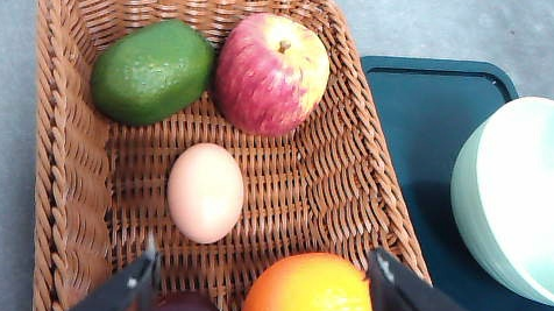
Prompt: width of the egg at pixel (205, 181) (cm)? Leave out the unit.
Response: 4.3

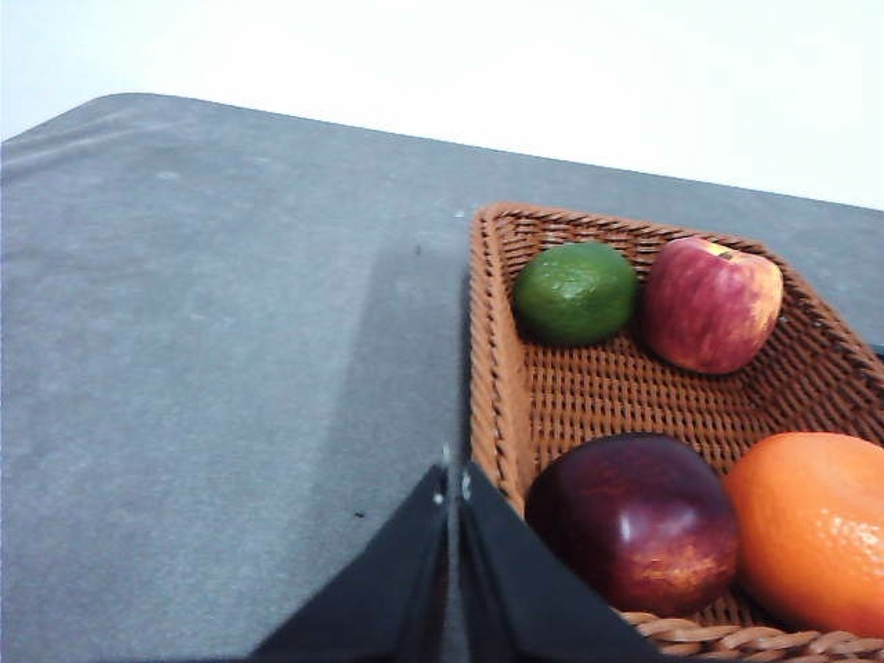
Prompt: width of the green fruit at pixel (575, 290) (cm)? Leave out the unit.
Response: 7.0

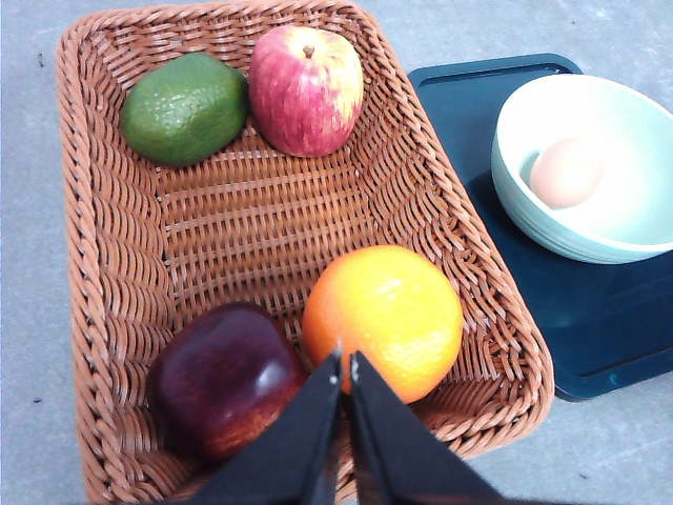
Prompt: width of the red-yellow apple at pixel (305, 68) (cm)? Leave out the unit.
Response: 6.7

